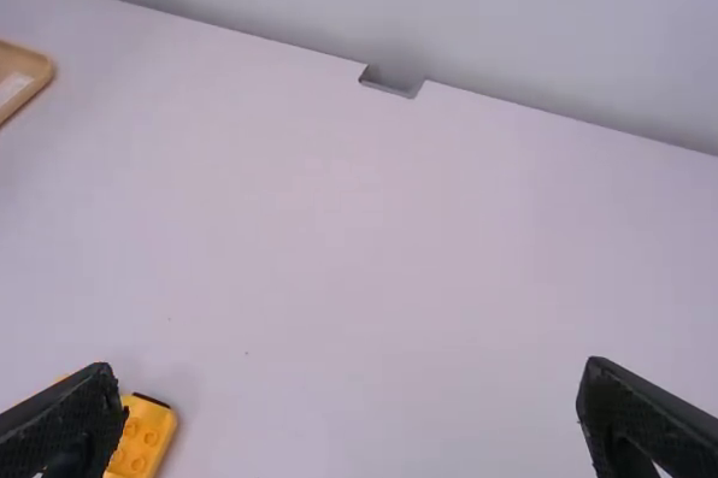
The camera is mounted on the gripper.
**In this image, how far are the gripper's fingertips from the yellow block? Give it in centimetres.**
Around 26.7 cm to the yellow block.

